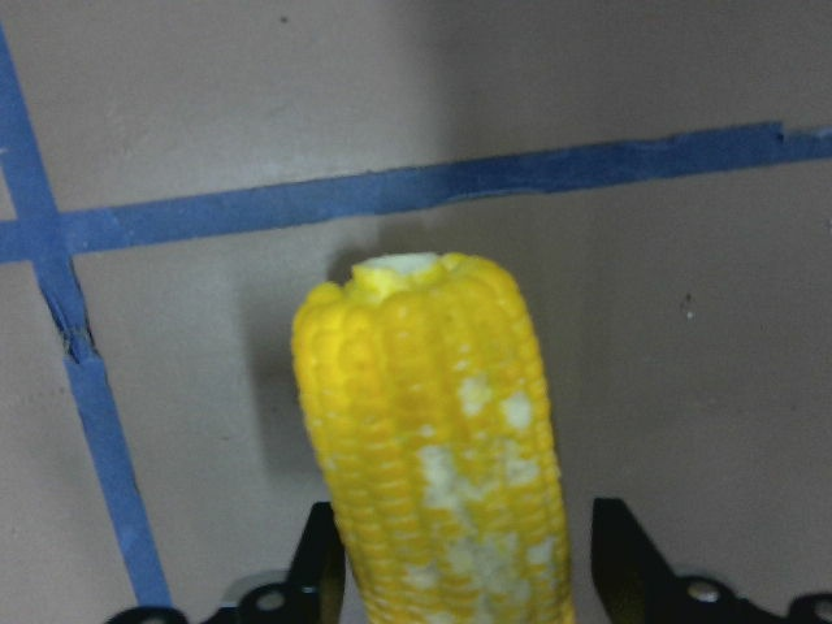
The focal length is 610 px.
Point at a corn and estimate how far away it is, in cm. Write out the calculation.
Pixel: (420, 369)
Endpoints: (319, 461), (550, 429)
Span in the image = sqrt((550 - 319)^2 + (461 - 429)^2) = 233 px
Actual span: about 4.7 cm
Depth = focal length * actual span / span in the image = 610 * 4.7 / 233 = 12.3 cm
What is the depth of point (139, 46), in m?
0.133
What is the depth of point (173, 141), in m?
0.139
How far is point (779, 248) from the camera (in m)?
0.152
